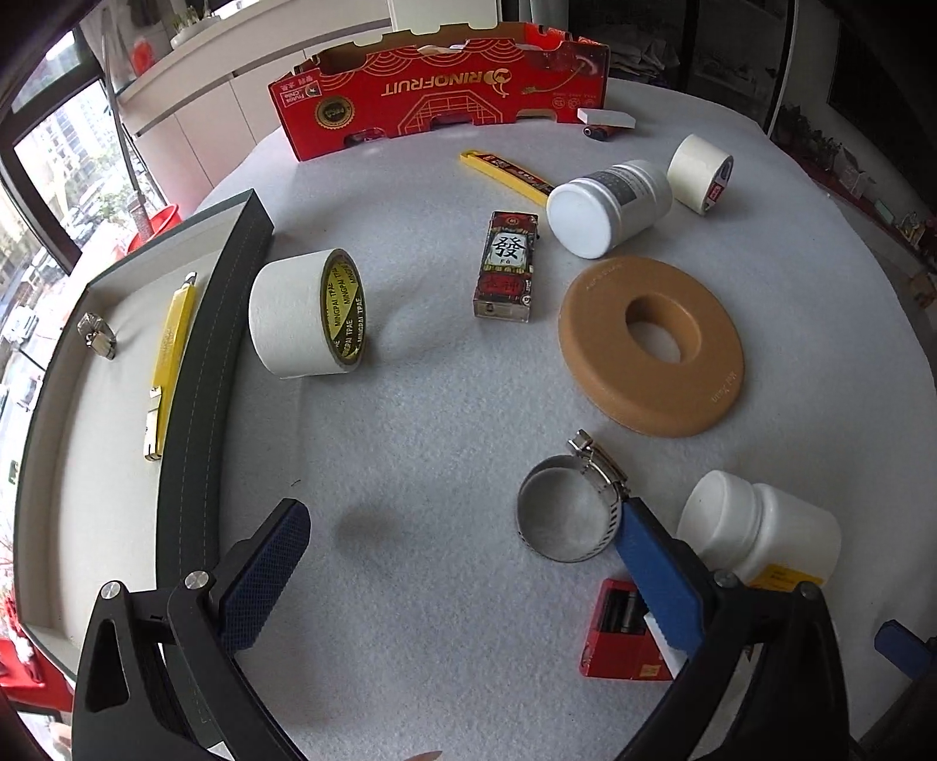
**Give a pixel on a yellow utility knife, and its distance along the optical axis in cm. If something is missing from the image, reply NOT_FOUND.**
(166, 357), 14.5 centimetres

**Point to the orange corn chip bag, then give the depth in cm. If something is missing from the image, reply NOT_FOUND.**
NOT_FOUND

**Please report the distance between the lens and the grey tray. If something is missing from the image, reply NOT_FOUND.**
13.8 centimetres

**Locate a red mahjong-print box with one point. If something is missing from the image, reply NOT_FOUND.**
(507, 267)

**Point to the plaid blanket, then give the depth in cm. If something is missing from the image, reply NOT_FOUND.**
NOT_FOUND

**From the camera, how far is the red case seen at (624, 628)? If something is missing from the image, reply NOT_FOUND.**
8.5 centimetres

